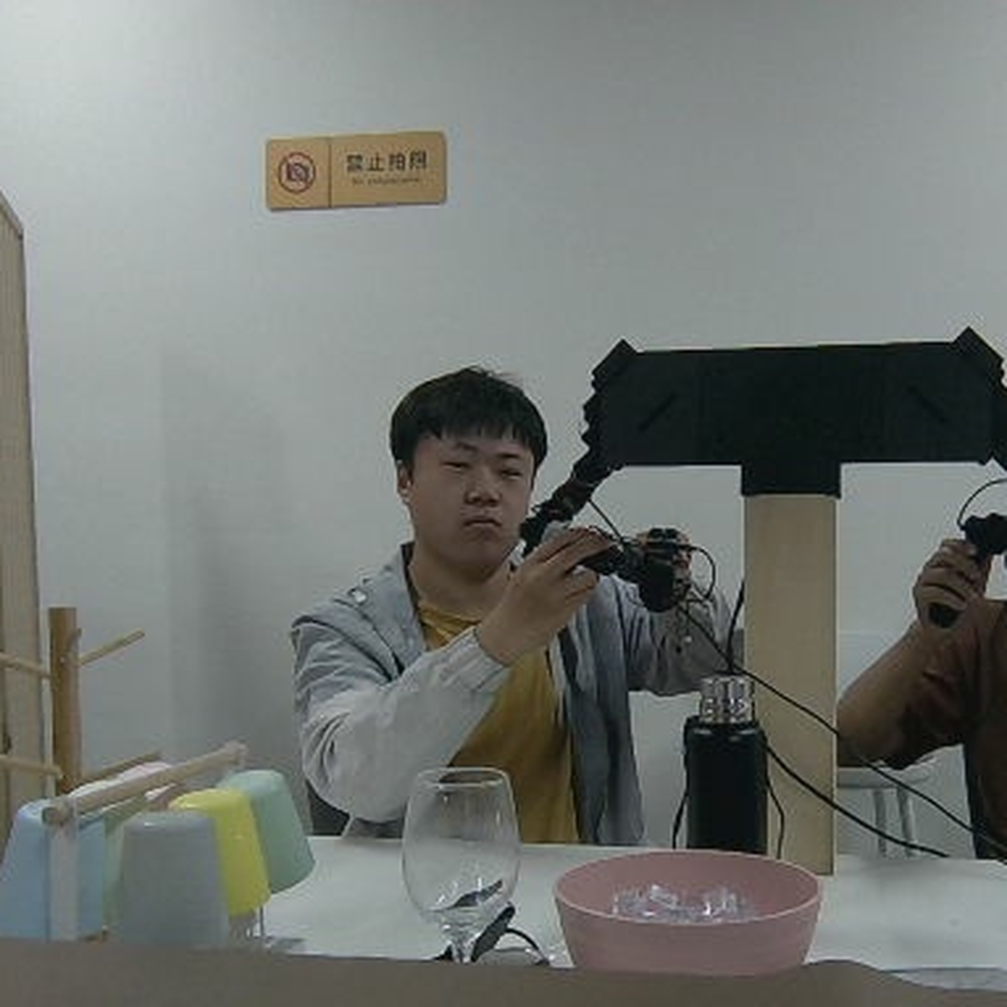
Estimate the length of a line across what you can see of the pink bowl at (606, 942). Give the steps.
Actual size ≈ 17.6 cm
Edge pixels: (558, 912), (816, 912)
Size in the image = 816 - 558 = 258 px
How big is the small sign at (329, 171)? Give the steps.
Actual size ≈ 39.9 cm
Edge pixels: (265, 174), (446, 166)
Size in the image = sqrt((446 - 265)^2 + (174 - 166)^2) = 181 px
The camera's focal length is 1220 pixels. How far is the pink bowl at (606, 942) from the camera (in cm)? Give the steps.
Distance from the camera = focal length * actual size / size in the image = 1220 * 17.6 / 258 = 83.2 cm
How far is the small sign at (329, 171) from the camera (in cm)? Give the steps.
Distance from the camera = focal length * actual size / size in the image = 1220 * 39.9 / 181 = 268.9 cm
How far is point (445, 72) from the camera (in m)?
2.572
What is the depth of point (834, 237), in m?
2.498
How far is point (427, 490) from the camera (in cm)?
147.1
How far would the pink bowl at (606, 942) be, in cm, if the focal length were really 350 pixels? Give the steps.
Distance from the camera = focal length * actual size / size in the image = 350 * 17.6 / 258 = 23.9 cm
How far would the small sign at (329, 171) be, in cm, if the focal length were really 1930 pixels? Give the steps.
Distance from the camera = focal length * actual size / size in the image = 1930 * 39.9 / 181 = 425.5 cm
